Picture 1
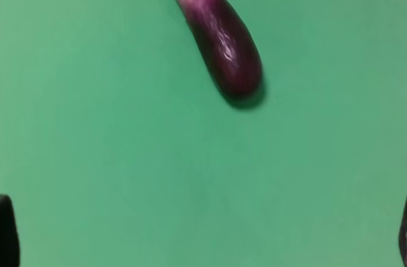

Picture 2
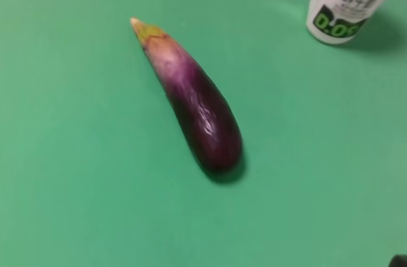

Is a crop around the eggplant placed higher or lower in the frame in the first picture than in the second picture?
higher
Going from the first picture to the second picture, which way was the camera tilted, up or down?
up
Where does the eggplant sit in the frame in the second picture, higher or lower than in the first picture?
lower
